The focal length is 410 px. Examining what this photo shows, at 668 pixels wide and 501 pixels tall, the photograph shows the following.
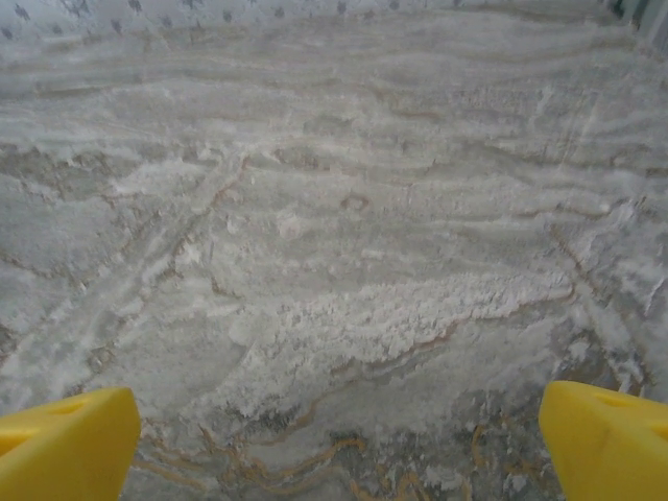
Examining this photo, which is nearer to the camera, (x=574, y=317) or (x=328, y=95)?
(x=574, y=317)

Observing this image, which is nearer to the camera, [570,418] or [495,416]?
[570,418]

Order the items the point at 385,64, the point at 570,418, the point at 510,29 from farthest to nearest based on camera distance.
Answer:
1. the point at 510,29
2. the point at 385,64
3. the point at 570,418

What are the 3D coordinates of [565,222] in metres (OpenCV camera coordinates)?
(0.112, -0.014, 0.197)

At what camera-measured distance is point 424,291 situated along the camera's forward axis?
6.95 inches

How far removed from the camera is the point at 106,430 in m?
0.083

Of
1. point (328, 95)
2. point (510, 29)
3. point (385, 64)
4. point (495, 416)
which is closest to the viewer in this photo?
point (495, 416)

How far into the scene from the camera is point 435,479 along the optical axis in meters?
0.130

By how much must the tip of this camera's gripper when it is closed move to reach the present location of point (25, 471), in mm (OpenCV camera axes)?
(-49, -1, -31)

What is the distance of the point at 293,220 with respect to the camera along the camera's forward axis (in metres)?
0.210

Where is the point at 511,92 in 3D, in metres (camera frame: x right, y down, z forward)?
(0.121, -0.109, 0.277)

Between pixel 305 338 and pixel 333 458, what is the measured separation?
4.7cm

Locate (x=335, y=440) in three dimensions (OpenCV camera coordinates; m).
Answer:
(0.000, 0.065, 0.139)

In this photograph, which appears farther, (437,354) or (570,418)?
(437,354)

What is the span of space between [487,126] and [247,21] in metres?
0.270

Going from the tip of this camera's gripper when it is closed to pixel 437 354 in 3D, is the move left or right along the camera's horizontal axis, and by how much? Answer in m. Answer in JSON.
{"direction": "right", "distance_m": 0.039}

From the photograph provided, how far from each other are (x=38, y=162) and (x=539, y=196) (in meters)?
0.303

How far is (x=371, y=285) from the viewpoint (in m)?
0.180

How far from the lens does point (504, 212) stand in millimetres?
204

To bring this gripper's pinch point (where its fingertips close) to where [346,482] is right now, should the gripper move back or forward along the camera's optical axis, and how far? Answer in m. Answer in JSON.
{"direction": "forward", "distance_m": 0.037}

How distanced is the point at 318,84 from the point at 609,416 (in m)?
0.282

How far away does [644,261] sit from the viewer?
179mm

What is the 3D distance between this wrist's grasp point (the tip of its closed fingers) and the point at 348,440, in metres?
0.055

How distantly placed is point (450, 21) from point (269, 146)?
0.227 m

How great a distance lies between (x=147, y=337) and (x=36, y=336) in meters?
0.051

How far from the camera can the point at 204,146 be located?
0.258 meters

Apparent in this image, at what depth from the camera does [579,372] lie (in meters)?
0.149
